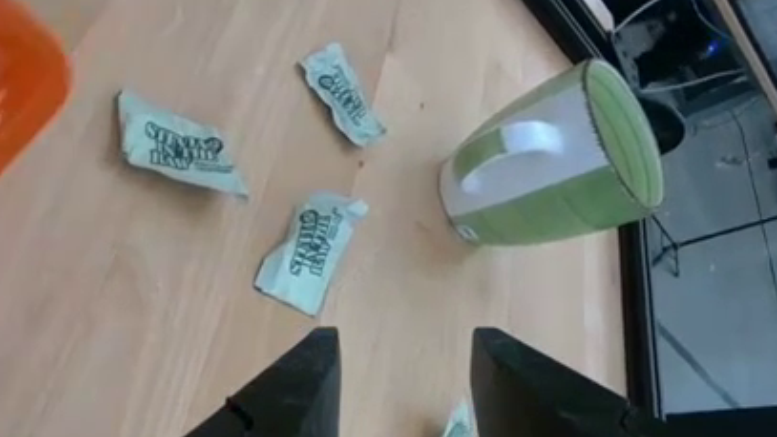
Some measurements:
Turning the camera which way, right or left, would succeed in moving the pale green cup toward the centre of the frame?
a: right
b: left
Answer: a
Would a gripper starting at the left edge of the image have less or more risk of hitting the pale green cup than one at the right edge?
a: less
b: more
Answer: a
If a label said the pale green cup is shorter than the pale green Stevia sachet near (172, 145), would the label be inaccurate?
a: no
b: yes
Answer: b
